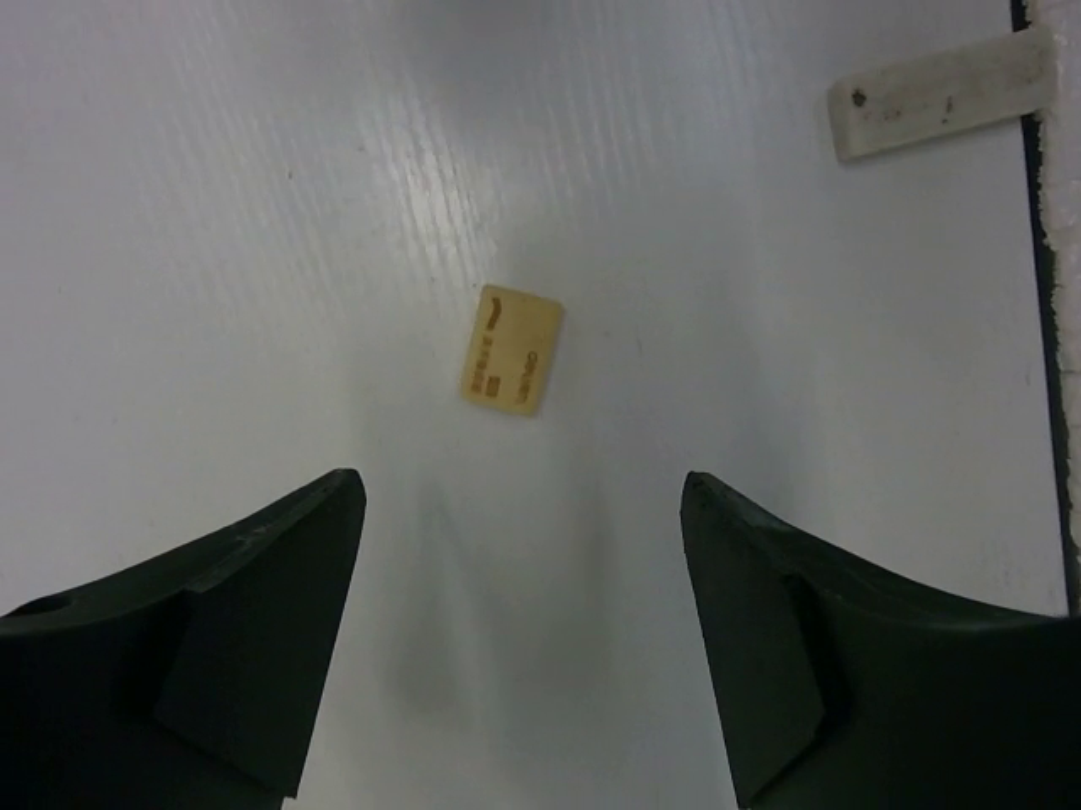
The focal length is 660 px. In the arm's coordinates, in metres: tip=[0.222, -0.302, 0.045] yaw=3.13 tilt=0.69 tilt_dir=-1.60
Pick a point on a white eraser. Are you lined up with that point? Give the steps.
White eraser: pixel (985, 83)
Where the gripper would land if lowered vertically: (523, 440)
Gap right in the picture ≈ 0.121 m
Gap up in the picture ≈ 0.094 m
Picture right, in the arm's axes = (cos(yaw), sin(yaw)) = (cos(3.13), sin(3.13)) = (-1.000, 0.012)
Picture up, in the arm's axes = (-sin(yaw), cos(yaw)) = (-0.012, -1.000)
Move = gap right * picture right + gap up * picture up = 0.121 * (-1.000, 0.012) + 0.094 * (-0.012, -1.000) = (-0.122, -0.093) m
Goal = tip + move = (0.222, -0.302) + (-0.122, -0.093) = (0.100, -0.395) m
Distance to move = sqrt((-0.122)^2 + (-0.093)^2) = 0.153 m
Lined up (within 0.02 m)? 0.153 >= 0.02, so no
